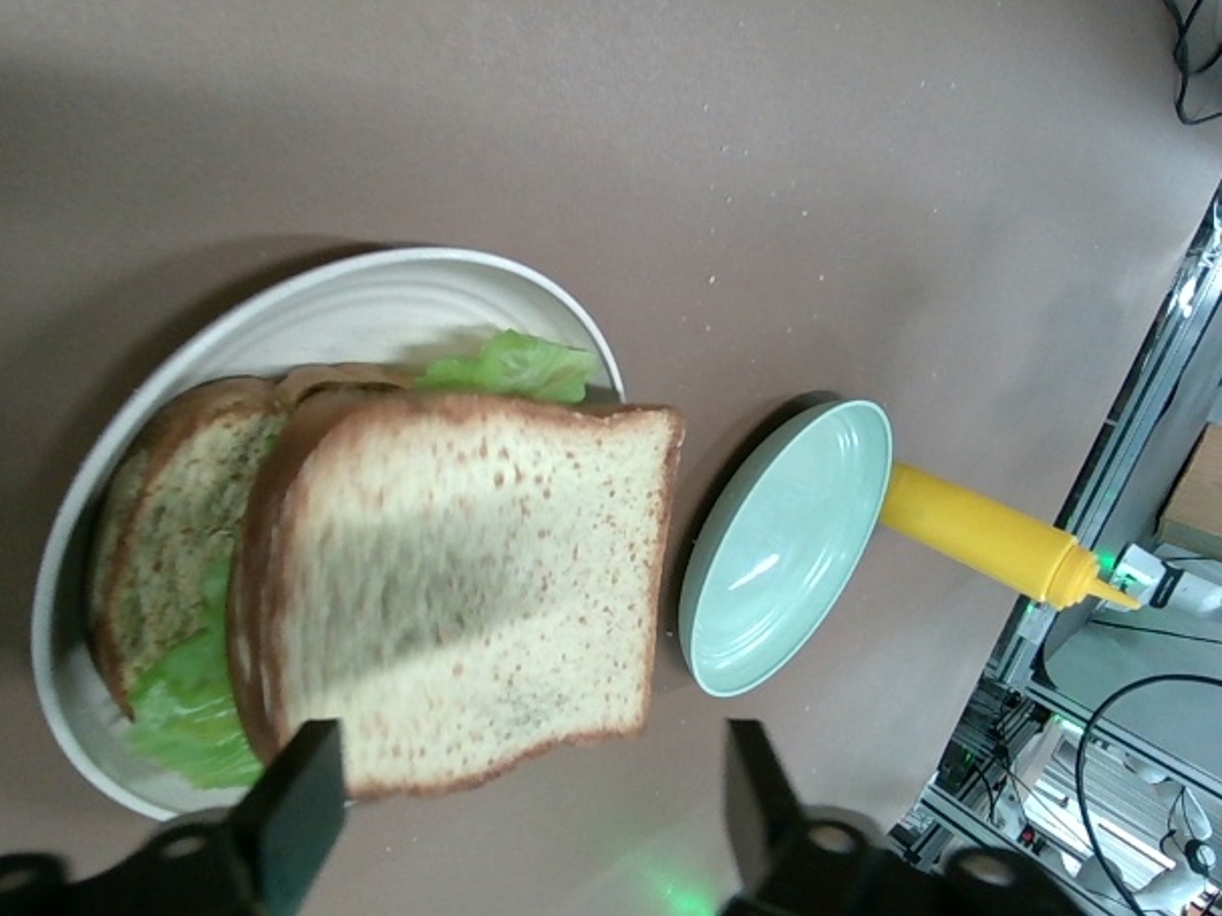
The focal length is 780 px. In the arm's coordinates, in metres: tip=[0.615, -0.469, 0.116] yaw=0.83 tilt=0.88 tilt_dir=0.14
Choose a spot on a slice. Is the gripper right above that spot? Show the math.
Slice: at (449, 568)
Where the gripper would land: (410, 623)
Gap right in the picture ~ 0.014 m
Gap up in the picture ~ 0.010 m
Picture right, in the arm's axes = (cos(yaw), sin(yaw)) = (cos(0.83), sin(0.83)) = (0.675, 0.738)
Picture up, in the arm's axes = (-sin(yaw), cos(yaw)) = (-0.738, 0.675)
Move = gap right * picture right + gap up * picture up = 0.014 * (0.675, 0.738) + 0.010 * (-0.738, 0.675) = (0.002, 0.017) m
New position = tip + move = (0.615, -0.469) + (0.002, 0.017) = (0.617, -0.452) m
Distance to move = sqrt(0.002**2 + 0.017**2) = 0.017 m
Lined up (within 0.02 m)? 0.017 < 0.02, so yes
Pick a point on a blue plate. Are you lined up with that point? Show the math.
Blue plate: at (790, 524)
Where the gripper would land: (410, 623)
Gap right in the picture ~ 0.289 m
Gap up in the picture ~ -0.172 m, after correcting for the viewing angle (in raw pixels, the point is above the landing spot)
Picture right, in the arm's axes = (cos(yaw), sin(yaw)) = (cos(0.83), sin(0.83)) = (0.675, 0.738)
Picture up, in the arm's axes = (-sin(yaw), cos(yaw)) = (-0.738, 0.675)
Move = gap right * picture right + gap up * picture up = 0.289 * (0.675, 0.738) + (-0.172) * (-0.738, 0.675) = (0.322, 0.097) m
New position = tip + move = (0.615, -0.469) + (0.322, 0.097) = (0.937, -0.372) m
Distance to move = sqrt(0.322**2 + 0.097**2) = 0.336 m
Lined up (within 0.02 m)? 0.336 >= 0.02, so no
